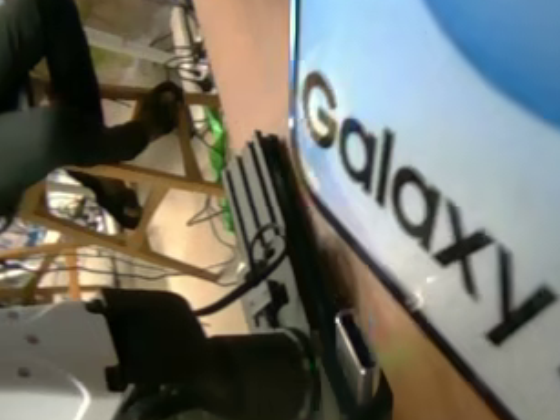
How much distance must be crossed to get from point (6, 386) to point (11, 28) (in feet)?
5.147

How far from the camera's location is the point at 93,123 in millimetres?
1598

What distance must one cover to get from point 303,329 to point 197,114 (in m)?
1.629

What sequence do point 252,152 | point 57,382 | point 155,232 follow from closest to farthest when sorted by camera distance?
point 57,382
point 252,152
point 155,232

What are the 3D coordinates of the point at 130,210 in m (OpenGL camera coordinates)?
(-0.444, -0.005, -1.883)

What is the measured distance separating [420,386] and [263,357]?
0.101 meters

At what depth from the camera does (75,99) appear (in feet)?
5.427

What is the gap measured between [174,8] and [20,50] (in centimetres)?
111.6

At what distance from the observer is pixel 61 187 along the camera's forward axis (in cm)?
180.8

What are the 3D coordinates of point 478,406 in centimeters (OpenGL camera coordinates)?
(11.2, -11.1, -31.7)

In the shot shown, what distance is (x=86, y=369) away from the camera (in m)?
0.298

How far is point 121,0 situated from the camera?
2.534 metres

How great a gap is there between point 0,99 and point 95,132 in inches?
11.35

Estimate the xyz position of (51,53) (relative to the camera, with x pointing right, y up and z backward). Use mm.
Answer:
(-578, 400, -1644)

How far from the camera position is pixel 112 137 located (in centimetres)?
165.1

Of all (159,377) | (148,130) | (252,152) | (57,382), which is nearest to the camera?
(57,382)

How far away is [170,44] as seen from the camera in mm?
2665

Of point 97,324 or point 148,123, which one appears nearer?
point 97,324

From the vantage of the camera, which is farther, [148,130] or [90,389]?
[148,130]

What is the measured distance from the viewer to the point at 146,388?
310 millimetres

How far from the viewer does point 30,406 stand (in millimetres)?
287

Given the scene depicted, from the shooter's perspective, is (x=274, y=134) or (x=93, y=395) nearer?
(x=93, y=395)

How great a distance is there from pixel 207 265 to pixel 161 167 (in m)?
0.397
